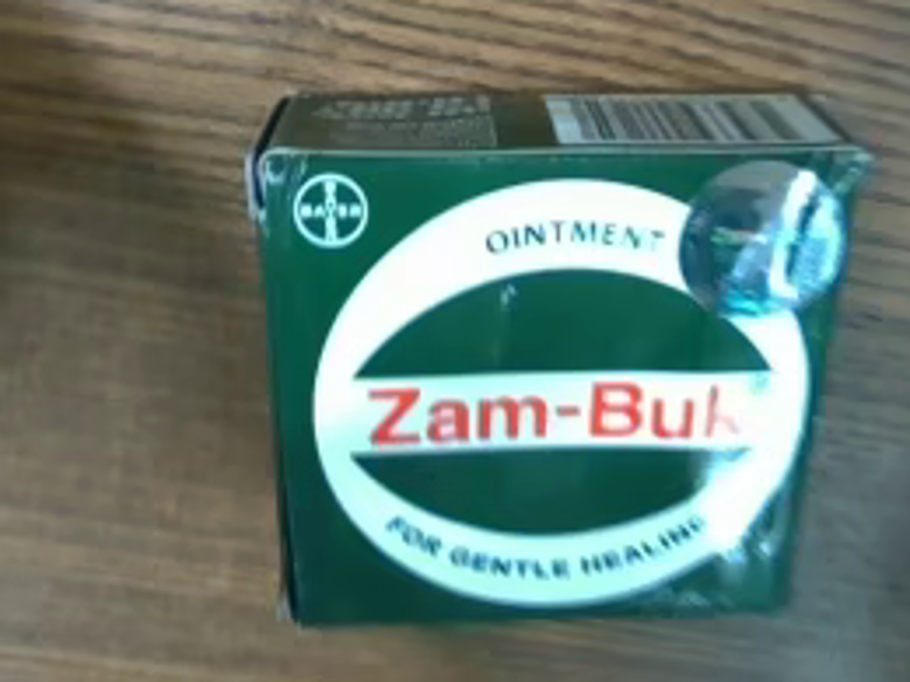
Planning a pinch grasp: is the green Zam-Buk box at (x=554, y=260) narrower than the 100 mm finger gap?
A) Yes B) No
A
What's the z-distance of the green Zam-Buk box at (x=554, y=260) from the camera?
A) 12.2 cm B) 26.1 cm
A
